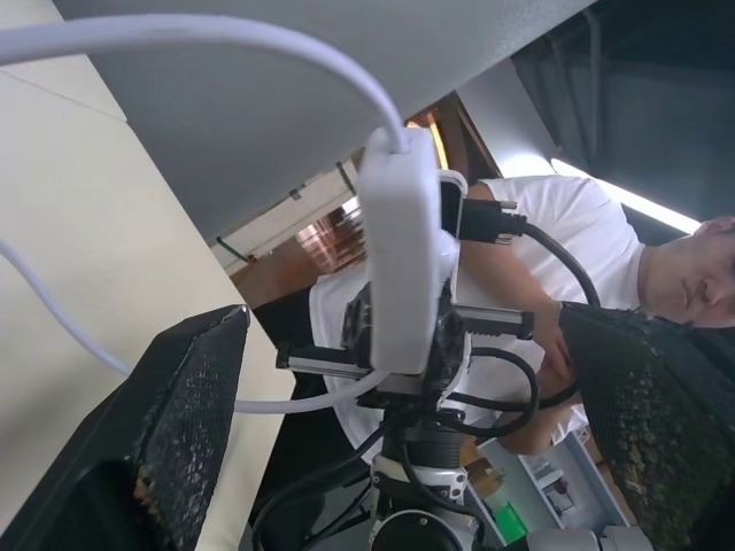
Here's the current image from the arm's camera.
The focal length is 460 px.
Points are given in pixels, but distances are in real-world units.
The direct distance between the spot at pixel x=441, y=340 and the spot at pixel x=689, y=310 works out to 79 cm.
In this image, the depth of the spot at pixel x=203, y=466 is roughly 8 cm.
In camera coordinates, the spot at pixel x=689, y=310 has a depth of 77 cm.
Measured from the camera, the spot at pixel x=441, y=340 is 18 cm away.
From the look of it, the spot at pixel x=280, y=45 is 7 cm from the camera.
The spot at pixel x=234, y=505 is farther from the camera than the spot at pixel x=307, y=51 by 27 cm.
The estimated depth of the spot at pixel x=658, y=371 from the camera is 7 cm.
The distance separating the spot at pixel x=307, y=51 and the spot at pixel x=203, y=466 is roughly 7 cm.
